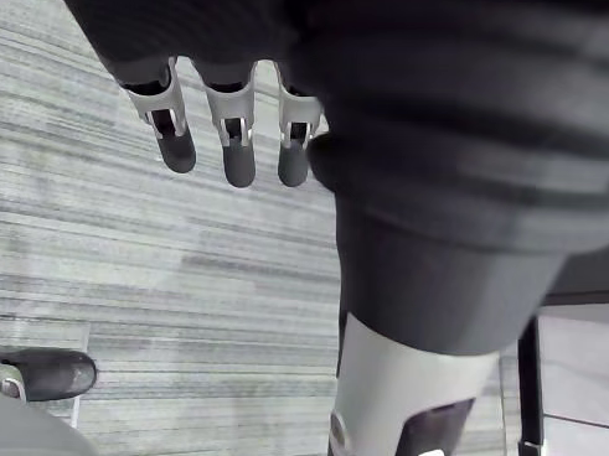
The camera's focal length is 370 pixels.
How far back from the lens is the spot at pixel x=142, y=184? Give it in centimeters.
60.8cm
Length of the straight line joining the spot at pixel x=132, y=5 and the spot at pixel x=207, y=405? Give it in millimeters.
629mm
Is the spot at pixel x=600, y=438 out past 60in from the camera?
No
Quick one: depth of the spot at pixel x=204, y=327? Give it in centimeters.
61.4cm
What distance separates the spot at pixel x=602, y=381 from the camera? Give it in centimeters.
82.4cm
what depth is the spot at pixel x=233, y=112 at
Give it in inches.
6.2in
